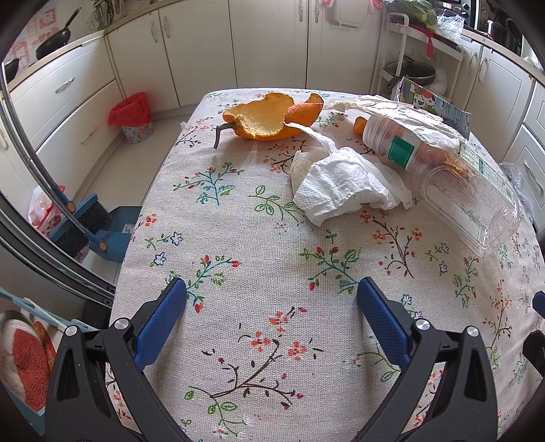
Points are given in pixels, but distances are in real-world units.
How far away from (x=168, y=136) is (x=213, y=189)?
3.531 feet

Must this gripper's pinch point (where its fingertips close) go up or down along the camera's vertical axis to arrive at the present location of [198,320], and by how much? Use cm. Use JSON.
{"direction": "down", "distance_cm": 2.0}

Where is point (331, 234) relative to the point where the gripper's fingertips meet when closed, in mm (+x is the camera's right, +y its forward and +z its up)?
(40, 3, 26)

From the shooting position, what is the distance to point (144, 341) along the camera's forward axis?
6.1 centimetres

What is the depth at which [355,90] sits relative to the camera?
0.94 m

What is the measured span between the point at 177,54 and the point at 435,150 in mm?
1202

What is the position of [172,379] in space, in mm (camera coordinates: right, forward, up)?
(-54, 80, -86)

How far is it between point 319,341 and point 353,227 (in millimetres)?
78

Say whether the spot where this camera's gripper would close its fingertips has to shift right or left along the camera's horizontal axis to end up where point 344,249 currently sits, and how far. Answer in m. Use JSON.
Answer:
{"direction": "right", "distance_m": 0.047}

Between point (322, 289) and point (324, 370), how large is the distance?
0.05 meters

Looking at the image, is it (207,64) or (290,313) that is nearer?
(290,313)

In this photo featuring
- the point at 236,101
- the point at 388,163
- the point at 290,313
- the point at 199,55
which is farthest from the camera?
the point at 199,55

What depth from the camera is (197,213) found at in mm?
144

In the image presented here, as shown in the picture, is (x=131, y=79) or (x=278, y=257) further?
(x=131, y=79)

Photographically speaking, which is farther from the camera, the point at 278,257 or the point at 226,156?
the point at 226,156

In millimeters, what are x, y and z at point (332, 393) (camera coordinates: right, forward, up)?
(32, 78, -89)

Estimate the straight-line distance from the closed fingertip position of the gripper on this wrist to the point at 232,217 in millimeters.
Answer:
48

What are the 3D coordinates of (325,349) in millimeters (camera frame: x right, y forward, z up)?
(29, 93, -67)

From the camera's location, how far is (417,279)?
11.1 centimetres

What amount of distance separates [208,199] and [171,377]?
0.12 metres

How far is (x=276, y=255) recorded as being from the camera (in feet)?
0.41

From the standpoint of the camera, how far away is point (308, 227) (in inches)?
5.38

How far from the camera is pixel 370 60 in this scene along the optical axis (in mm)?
758

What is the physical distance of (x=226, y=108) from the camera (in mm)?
231

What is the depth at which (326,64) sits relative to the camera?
0.83 metres

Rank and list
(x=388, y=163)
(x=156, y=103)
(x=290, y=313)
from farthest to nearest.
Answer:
(x=156, y=103) → (x=388, y=163) → (x=290, y=313)

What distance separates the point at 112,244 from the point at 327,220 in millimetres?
701
